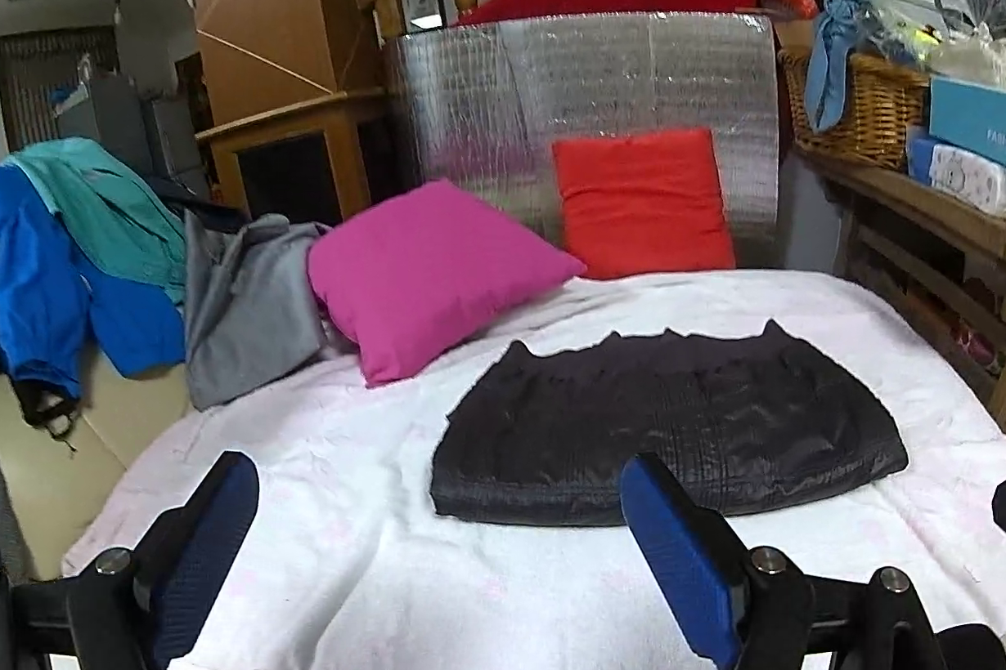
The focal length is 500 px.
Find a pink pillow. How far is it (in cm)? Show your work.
Pixel: (419, 270)
Edges: (336, 324), (510, 218)
Size in pixels = √((510 − 336)² + (324 − 218)²) = 204 px
Real size ≈ 35.9 cm
Distance = focal length × real size / size in pixels = 500 × 35.9 / 204 = 88.0 cm
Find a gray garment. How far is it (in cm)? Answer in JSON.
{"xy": [252, 307], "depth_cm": 87.8}
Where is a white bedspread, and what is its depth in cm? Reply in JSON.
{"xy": [352, 595], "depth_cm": 42.1}
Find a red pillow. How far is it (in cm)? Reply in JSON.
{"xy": [642, 200], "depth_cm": 105.9}
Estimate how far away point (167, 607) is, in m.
0.068
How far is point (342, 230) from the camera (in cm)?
90.3
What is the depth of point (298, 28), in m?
1.014
